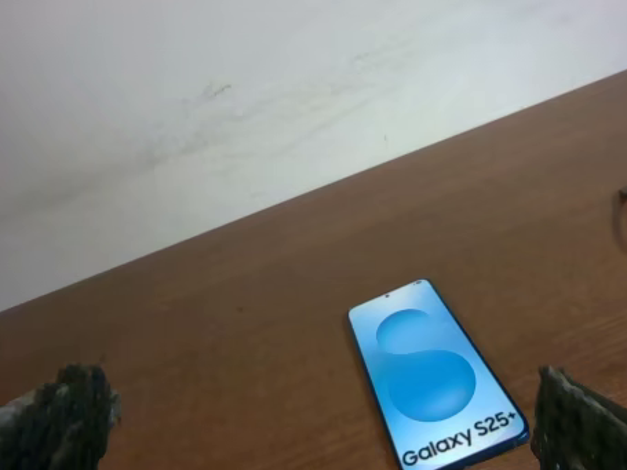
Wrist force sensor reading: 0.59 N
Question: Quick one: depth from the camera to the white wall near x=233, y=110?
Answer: ~57.9 cm

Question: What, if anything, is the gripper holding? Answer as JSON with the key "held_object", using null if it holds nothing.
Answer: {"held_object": null}

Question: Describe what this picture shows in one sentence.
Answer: A phone-shaped object with a blue design and the text "Galaxy S25+" lies on a brown wooden surface next to a pale wall, with dark gripper tips at the lower corners.

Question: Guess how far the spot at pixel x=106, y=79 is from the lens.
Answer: ~54.7 cm

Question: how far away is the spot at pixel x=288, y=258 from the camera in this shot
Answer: ~50.3 cm

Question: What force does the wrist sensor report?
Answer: The wrist sensor reports a force of 0.59 N.

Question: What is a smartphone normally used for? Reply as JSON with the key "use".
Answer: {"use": "making calls, sending messages and running apps"}

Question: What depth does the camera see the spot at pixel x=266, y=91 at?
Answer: ~57.2 cm

